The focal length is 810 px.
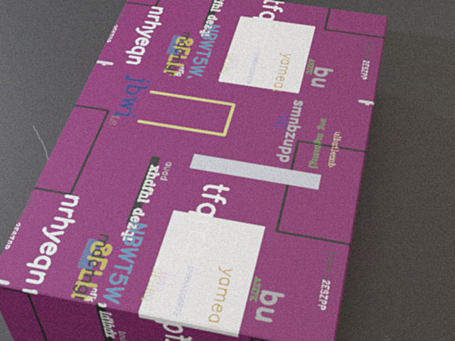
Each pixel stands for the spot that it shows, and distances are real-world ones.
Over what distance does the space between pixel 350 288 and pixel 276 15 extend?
0.548 ft

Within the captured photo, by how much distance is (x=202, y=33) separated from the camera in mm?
472

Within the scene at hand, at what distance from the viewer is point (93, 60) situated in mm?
546

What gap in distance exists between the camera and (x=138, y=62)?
1.499ft

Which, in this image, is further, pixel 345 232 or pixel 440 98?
pixel 440 98

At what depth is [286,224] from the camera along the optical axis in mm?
382

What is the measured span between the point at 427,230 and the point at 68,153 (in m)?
0.201

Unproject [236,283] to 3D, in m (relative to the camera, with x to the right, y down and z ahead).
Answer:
(0.004, 0.051, 0.362)

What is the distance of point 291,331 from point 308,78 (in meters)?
0.157

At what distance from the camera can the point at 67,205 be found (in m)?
0.392

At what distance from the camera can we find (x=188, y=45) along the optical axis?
46.5 cm

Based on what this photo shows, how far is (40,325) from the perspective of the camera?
385mm

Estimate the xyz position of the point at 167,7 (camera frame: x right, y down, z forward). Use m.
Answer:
(-0.036, -0.098, 0.488)

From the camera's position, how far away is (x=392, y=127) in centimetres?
50.1

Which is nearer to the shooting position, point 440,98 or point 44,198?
point 44,198

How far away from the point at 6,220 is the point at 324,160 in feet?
0.608

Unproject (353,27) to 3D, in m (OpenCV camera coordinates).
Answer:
(0.074, -0.084, 0.473)

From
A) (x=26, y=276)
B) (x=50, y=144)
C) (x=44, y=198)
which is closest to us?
(x=26, y=276)

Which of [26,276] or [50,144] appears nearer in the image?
[26,276]

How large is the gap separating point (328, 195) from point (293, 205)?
0.018m

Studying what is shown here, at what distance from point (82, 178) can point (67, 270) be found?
54mm

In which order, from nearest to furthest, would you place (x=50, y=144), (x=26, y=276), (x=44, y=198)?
(x=26, y=276), (x=44, y=198), (x=50, y=144)

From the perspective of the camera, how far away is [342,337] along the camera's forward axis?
0.409m
